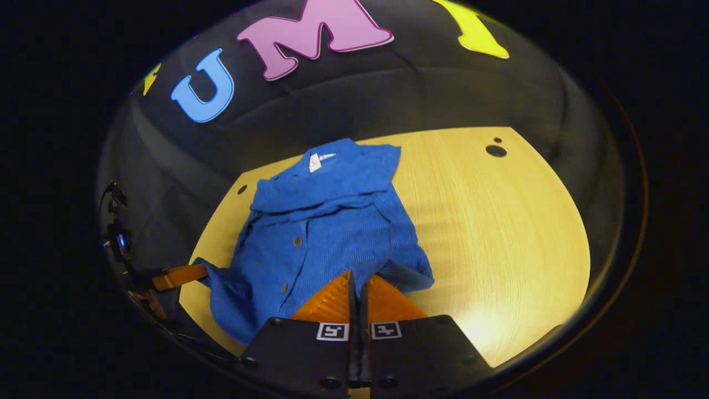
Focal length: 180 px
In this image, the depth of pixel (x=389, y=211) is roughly 28.7 cm.
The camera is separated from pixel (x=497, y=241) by 19.8 cm.
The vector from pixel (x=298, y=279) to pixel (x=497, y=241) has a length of 31.8 cm.
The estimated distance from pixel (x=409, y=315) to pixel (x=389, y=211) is 21.8 cm.
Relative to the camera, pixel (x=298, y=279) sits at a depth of 25.1 cm.
